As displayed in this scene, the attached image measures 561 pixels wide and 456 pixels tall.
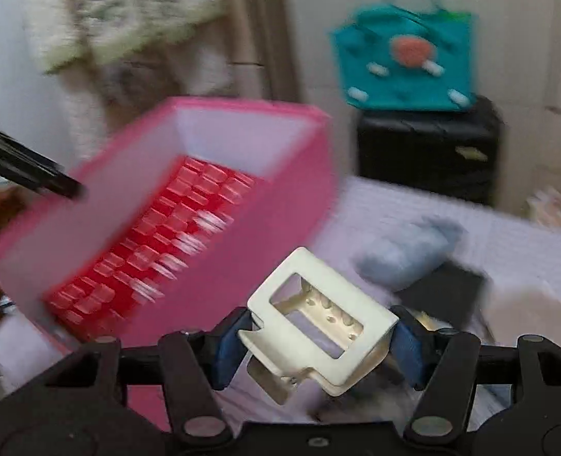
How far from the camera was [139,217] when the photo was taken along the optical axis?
425mm

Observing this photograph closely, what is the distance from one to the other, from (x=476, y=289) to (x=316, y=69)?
919mm

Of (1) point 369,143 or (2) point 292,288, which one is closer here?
(2) point 292,288

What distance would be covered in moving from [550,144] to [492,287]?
33.23 inches

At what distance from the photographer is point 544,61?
730 millimetres

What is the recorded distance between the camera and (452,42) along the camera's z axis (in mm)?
677

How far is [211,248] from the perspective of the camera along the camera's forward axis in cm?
23.7

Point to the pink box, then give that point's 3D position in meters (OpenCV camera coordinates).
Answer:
(240,243), at (-0.028, 0.011, 0.262)

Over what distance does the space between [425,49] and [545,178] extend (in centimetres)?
58.5

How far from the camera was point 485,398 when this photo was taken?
0.23m

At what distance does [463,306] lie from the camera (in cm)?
26.1

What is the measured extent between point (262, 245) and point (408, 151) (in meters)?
0.66

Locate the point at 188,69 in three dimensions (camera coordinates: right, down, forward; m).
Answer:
(-0.323, -0.540, 1.218)

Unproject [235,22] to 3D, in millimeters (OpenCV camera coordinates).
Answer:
(-163, -684, 1155)

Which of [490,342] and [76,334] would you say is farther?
[76,334]

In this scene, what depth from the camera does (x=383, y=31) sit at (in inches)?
28.30

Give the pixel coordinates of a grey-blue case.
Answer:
(405,253)

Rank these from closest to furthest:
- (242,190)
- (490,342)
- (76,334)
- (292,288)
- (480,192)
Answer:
(292,288) → (490,342) → (76,334) → (242,190) → (480,192)

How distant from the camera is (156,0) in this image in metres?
0.93
